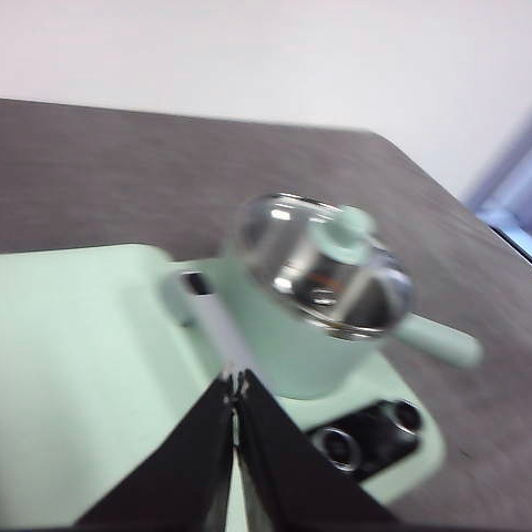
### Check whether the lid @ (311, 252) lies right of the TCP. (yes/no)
Yes

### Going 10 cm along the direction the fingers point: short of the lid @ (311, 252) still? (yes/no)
Yes

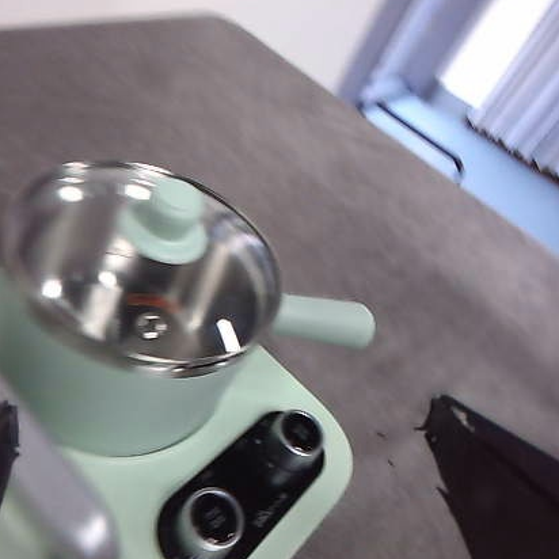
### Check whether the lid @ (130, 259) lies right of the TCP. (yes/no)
No

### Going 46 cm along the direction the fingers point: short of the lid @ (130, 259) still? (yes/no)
No

